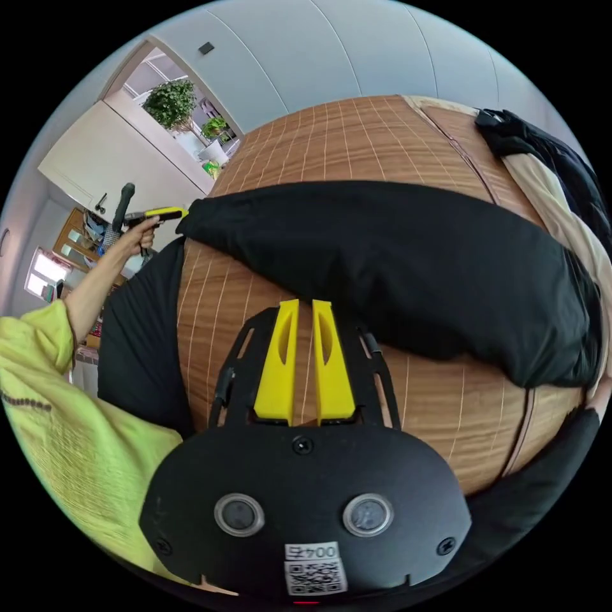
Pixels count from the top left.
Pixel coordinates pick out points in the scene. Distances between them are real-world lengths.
The Euclidean distance from the point at x=307, y=321 to the point at x=174, y=425 measures 35.9 cm.
Ranking the point at x=307, y=321 and the point at x=192, y=313 by depth, the farther comes out as the point at x=192, y=313.
Seen from the camera, the point at x=197, y=275 lies at a depth of 40.2 cm.
Straight-line distance, the point at x=197, y=275 to the point at x=247, y=266: 17.8 cm.
Comparing the point at x=174, y=425 and the point at x=414, y=400, the smaller distance from the camera belongs to the point at x=414, y=400.
The 3D distance between the point at x=192, y=313 and the point at x=414, y=400 comes to 45.7 cm.
Of the point at x=247, y=266 and the point at x=294, y=262, the one with the larger depth is the point at x=247, y=266.
